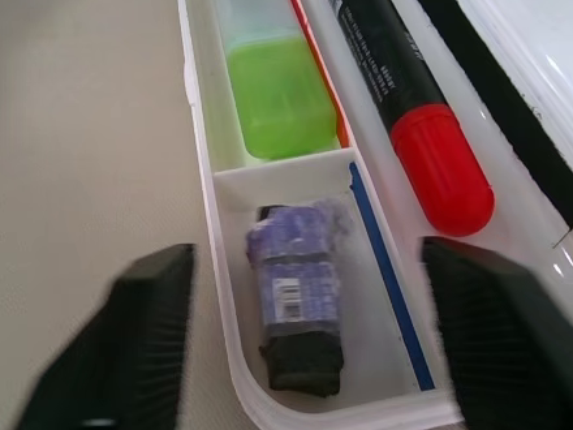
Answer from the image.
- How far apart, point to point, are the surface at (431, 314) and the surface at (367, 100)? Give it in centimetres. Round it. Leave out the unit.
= 7
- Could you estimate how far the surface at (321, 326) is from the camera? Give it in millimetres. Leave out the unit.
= 109
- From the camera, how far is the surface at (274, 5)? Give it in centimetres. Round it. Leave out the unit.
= 18
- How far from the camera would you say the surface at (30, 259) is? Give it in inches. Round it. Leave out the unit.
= 6
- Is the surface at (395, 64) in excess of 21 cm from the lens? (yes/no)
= No.
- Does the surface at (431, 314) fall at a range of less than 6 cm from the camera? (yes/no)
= No.
